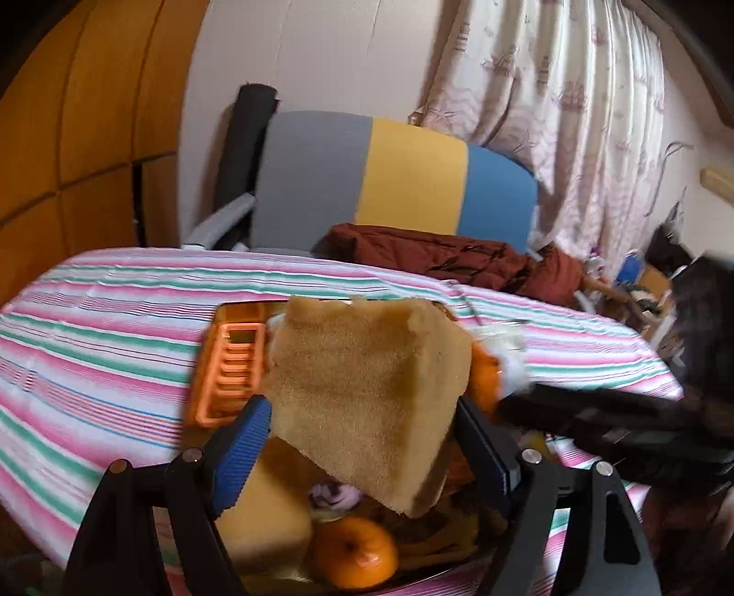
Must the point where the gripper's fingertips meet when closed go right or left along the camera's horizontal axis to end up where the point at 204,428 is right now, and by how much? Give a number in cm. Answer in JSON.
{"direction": "left", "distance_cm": 12.2}

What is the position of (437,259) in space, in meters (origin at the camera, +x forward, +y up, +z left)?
(0.922, 0.208, -0.264)

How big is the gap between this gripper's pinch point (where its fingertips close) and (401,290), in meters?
0.354

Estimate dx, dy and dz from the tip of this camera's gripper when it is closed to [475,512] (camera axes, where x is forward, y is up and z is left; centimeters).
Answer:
(1.2, -9.2, -7.6)

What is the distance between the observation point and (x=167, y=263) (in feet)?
1.372

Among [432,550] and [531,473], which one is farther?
[432,550]

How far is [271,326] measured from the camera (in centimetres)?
28.8

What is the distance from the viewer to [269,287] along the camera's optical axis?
0.407 m

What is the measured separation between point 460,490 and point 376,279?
37.7 cm

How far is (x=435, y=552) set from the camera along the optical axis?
0.126m

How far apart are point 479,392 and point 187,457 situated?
0.131m

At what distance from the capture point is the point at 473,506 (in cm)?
14.6

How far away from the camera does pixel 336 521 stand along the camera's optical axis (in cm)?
13.4

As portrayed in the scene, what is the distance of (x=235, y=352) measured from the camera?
281 mm

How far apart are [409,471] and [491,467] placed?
3.2cm

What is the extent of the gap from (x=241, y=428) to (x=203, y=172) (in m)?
1.419

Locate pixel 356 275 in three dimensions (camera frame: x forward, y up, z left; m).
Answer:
(0.480, 0.077, 0.007)

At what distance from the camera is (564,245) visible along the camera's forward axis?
1.118 metres

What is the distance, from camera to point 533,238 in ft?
3.702

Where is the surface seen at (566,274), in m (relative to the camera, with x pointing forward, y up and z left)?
(0.596, 0.123, -0.548)

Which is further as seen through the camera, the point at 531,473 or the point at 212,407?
the point at 212,407

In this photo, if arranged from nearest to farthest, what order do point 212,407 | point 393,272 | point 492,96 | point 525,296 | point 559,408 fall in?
point 559,408 → point 212,407 → point 393,272 → point 525,296 → point 492,96

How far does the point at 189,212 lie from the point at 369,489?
151.1 cm

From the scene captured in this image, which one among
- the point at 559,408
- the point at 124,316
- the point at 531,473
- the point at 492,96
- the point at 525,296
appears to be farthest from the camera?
the point at 492,96

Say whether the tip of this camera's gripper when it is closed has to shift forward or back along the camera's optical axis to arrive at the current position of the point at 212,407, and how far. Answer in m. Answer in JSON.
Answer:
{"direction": "forward", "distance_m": 0.075}

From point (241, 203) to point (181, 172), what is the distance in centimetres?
63.6

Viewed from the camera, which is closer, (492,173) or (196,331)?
(196,331)
